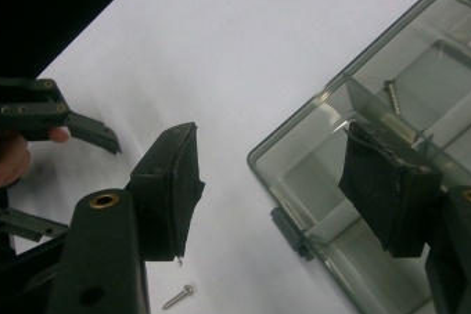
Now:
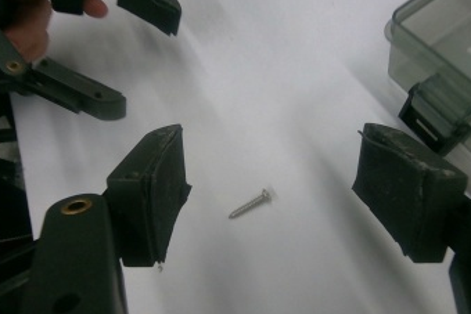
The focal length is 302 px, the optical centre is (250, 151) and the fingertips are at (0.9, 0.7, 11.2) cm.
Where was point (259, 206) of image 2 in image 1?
[184, 300]
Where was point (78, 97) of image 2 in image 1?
[34, 233]
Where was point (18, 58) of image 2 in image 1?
out of view
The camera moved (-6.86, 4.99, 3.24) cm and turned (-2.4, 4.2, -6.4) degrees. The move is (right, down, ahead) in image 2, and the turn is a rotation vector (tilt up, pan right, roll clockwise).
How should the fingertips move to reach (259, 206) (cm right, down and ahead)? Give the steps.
In image 1: (184, 300)
Lens distortion: small
Without the rotation = (184, 300) rotated by (2.4, -4.2, 6.4) degrees = (146, 278)
Parallax in x = 146 - 259 = -113 px
Pixels from centre = 146 - 250 = -104 px
Depth = (focal length × move right - pixels from centre × move ahead) / parallax = (302 × (-6.86) - (-104) × 3.24) / (-113) = (-2071.72 - (-336.96)) / (-113) = -1734.76 / (-113) = 15.4 cm
Right of the camera = (x - centre x) × depth / focal length = (259 - 250) × 15.4 / 302 = 0.5 cm
Down from the camera = (y - centre y) × depth / focal length = (206 - 151) × 15.4 / 302 = 2.8 cm
From the fingertips = (right, down, depth) - fingertips = (0.5, 2.8, 15.4) - (0.9, 0.7, 11.2) = (-0.4, 2.1, 4.2) cm
Would the fingertips close on that exact spot? no
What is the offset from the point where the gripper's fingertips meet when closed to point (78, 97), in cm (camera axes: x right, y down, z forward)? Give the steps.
In image 1: (34, 233)
Lens distortion: small
Without the rotation = (34, 233) rotated by (2.4, -4.2, 6.4) degrees = (-7, 197)
Parallax in y = 197 - 97 = 100 px
Pixels from centre = 197 - 151 = 46 px
Depth = (focal length × move down - pixels from centre × move ahead) / parallax = (302 × 4.99 - 46 × 3.24) / 100 = (1506.98 - 149.04) / 100 = 1357.94 / 100 = 13.6 cm
Right of the camera = (x - centre x) × depth / focal length = (78 - 250) × 13.6 / 302 = -7.7 cm
Down from the camera = (y - centre y) × depth / focal length = (97 - 151) × 13.6 / 302 = -2.4 cm
From the fingertips = (right, down, depth) - fingertips = (-7.7, -2.4, 13.6) - (0.9, 0.7, 11.2) = (-8.6, -3.1, 2.4) cm
Would the fingertips close on that exact spot? no
